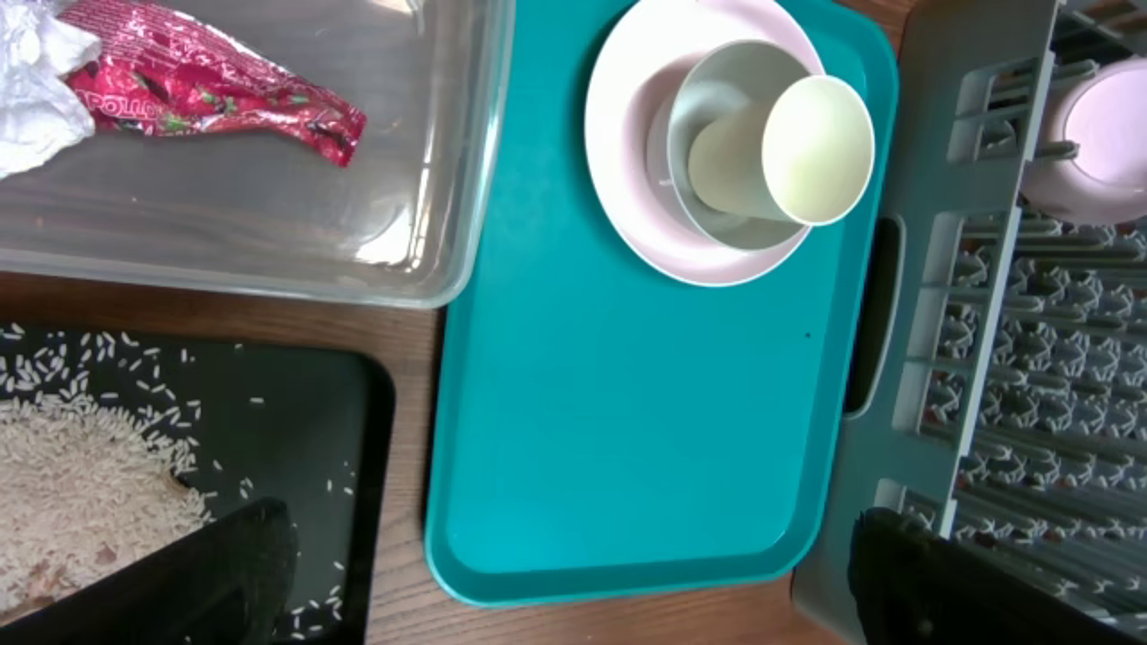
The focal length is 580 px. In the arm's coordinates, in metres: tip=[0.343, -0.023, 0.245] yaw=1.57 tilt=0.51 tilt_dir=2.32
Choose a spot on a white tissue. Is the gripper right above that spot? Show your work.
White tissue: at (49, 47)
Where the gripper would land: (402, 333)
Gap right in the picture ≈ -0.129 m
Gap up in the picture ≈ 0.119 m
Picture right, in the arm's axes = (cos(yaw), sin(yaw)) = (cos(1.57), sin(1.57)) = (0.001, 1.000)
Picture up, in the arm's axes = (-sin(yaw), cos(yaw)) = (-1.000, 0.001)
Move = gap right · picture right + gap up · picture up = -0.129 · (0.001, 1.000) + 0.119 · (-1.000, 0.001) = (-0.119, -0.129) m
New position = tip + move = (0.343, -0.023) + (-0.119, -0.129) = (0.224, -0.152) m
Length of the move = √((-0.119)² + (-0.129)²) = 0.176 m
Lined up (within 0.02 m)? 0.176 ≥ 0.02, so no
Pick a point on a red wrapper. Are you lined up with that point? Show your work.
Red wrapper: at (176, 81)
Where the gripper would land: (402, 333)
Gap right in the picture ≈ -0.095 m
Gap up in the picture ≈ 0.117 m
Picture right, in the arm's axes = (cos(yaw), sin(yaw)) = (cos(1.57), sin(1.57)) = (0.001, 1.000)
Picture up, in the arm's axes = (-sin(yaw), cos(yaw)) = (-1.000, 0.001)
Move = gap right · picture right + gap up · picture up = -0.095 · (0.001, 1.000) + 0.117 · (-1.000, 0.001) = (-0.117, -0.095) m
New position = tip + move = (0.343, -0.023) + (-0.117, -0.095) = (0.226, -0.118) m
Length of the move = √((-0.117)² + (-0.095)²) = 0.151 m
Lined up (within 0.02 m)? 0.151 ≥ 0.02, so no
